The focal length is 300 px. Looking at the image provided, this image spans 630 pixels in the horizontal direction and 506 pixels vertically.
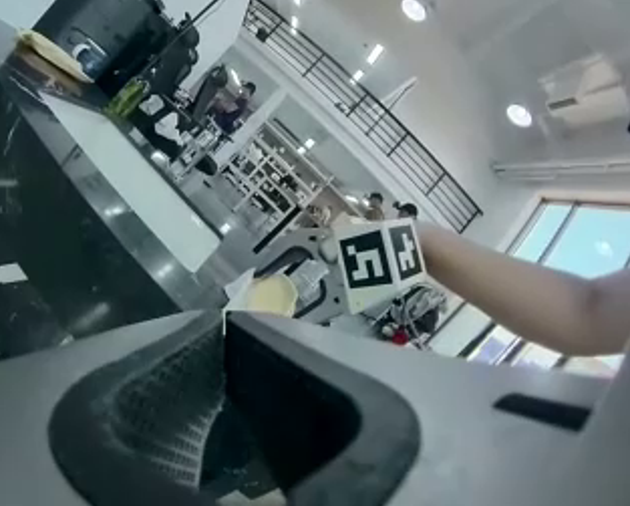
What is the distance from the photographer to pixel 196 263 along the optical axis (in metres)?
0.464

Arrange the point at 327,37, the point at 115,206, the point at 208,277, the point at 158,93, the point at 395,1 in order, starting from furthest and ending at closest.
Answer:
the point at 327,37 → the point at 395,1 → the point at 158,93 → the point at 208,277 → the point at 115,206

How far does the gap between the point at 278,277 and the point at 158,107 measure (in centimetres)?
161.3

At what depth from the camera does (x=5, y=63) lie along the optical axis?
25.6 centimetres

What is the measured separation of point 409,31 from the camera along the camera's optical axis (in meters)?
5.070

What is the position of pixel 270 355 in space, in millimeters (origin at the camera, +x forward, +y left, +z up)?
(93, 12, -31)

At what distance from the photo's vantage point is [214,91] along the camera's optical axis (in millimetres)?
2186

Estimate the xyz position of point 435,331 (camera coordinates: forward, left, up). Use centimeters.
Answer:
(608.3, -228.0, -151.5)

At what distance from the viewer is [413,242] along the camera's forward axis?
339mm

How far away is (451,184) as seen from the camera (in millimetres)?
6911

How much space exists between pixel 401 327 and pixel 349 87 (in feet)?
15.978

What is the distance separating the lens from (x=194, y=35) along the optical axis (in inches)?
65.25

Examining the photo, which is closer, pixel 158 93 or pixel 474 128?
pixel 158 93

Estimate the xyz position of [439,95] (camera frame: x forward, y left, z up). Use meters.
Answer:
(6.003, -2.816, 3.113)

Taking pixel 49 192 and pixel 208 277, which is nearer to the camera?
pixel 49 192

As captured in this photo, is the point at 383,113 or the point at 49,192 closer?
the point at 49,192

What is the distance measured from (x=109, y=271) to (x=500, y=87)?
22.886 ft

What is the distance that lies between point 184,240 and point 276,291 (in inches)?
7.43

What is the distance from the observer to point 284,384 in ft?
0.294

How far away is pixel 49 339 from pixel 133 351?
77.0 cm

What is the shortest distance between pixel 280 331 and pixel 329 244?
10.49 inches

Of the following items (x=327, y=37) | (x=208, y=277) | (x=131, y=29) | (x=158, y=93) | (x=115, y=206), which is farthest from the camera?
(x=327, y=37)

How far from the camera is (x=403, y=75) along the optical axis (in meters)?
5.945
